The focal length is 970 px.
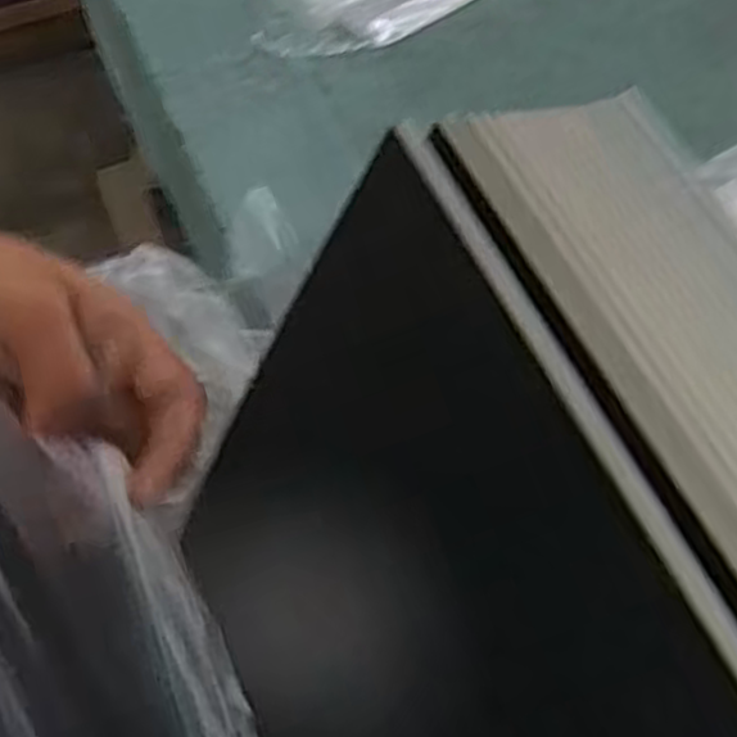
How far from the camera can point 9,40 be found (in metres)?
1.352

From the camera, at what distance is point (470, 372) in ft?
1.117

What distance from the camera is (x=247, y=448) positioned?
0.336 metres

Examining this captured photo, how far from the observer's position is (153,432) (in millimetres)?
302

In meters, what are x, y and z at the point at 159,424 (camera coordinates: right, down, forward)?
(-0.066, 0.017, 0.303)

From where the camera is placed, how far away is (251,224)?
0.394 meters

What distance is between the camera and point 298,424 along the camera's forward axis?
0.338 meters

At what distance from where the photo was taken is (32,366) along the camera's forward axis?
11.57 inches

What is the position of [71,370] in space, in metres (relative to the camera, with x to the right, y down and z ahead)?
(-0.094, 0.001, 0.300)

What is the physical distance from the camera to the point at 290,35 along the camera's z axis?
1.442 feet

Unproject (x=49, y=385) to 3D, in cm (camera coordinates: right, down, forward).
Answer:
(-10.0, 0.6, 29.5)

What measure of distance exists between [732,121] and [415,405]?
0.233 metres

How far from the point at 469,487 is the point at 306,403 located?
65mm

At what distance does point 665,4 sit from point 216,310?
0.987 ft

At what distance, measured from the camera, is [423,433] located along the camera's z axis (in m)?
0.347
